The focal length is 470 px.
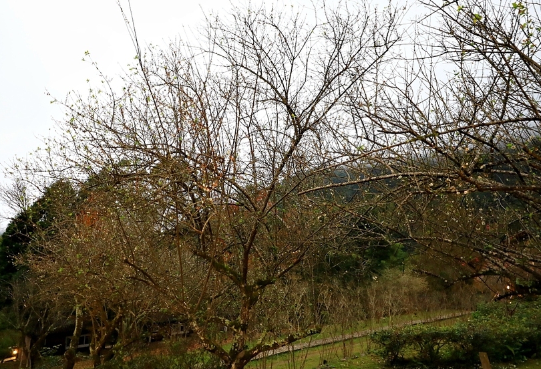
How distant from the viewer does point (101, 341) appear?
211 inches

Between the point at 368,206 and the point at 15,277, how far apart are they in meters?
5.26

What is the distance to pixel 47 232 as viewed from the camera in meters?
5.22

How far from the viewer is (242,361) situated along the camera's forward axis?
3.81 meters

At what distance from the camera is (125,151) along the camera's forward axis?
3630 millimetres

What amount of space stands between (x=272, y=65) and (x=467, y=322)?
3.99 metres

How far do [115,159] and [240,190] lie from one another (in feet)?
3.36

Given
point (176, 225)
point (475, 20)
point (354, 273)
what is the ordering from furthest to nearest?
point (354, 273) > point (176, 225) > point (475, 20)

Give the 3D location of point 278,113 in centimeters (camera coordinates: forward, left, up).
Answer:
(400, -6, 60)

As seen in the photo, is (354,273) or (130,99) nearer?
(130,99)

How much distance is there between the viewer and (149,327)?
5.18 meters

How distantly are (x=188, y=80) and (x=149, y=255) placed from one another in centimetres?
149

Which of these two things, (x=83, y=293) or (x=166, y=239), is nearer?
(x=166, y=239)

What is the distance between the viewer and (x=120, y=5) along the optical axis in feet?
12.3

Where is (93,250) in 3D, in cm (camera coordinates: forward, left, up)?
(394, 152, -57)

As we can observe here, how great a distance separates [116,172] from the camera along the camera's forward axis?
3.55 metres

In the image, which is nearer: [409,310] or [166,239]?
[166,239]

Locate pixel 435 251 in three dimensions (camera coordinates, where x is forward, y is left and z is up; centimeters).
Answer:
(369, -123, -50)

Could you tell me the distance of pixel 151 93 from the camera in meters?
3.78

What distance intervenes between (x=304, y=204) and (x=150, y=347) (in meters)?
2.23

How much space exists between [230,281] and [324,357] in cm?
266

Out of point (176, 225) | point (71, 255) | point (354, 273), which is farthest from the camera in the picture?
point (354, 273)

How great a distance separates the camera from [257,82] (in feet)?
13.3
